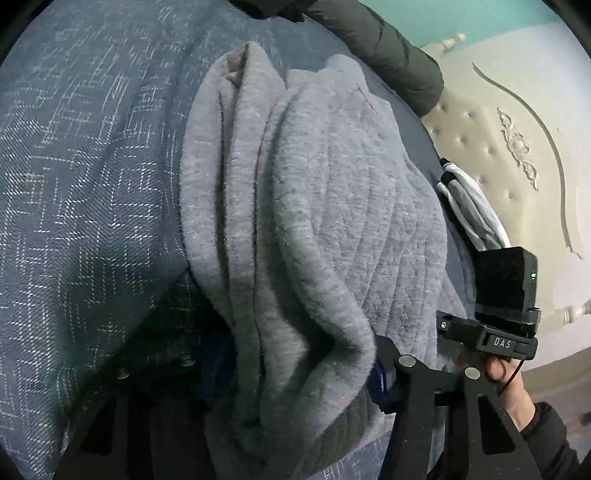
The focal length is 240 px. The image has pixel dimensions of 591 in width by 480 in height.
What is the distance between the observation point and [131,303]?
3.26 inches

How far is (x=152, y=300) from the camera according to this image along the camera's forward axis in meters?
0.090

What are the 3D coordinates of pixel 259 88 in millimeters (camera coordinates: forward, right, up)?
(125, -23, 97)

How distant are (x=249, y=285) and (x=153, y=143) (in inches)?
3.69

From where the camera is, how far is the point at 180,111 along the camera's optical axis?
0.119 meters

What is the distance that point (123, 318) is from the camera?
0.078m

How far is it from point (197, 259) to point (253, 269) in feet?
0.091

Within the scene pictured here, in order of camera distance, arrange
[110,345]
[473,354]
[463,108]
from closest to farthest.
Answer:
1. [110,345]
2. [473,354]
3. [463,108]

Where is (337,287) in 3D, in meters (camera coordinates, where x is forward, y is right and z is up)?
(0.088, 0.016, -0.018)

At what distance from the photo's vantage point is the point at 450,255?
442 mm

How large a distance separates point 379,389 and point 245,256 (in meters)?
0.080

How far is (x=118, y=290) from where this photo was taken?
0.080 metres

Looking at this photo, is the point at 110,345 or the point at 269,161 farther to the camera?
the point at 269,161

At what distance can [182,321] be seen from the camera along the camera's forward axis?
0.323 ft

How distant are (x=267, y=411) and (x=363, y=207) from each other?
0.116 m

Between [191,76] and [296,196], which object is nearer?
[296,196]

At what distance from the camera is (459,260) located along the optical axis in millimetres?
460

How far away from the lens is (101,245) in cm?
7.8

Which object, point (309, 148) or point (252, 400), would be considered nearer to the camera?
point (252, 400)

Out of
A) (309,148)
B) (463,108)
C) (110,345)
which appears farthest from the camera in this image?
(463,108)

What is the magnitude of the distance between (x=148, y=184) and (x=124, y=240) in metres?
0.030

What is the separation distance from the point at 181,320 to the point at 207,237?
0.043 m

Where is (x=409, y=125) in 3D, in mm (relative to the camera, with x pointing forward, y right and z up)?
(670, 393, 403)
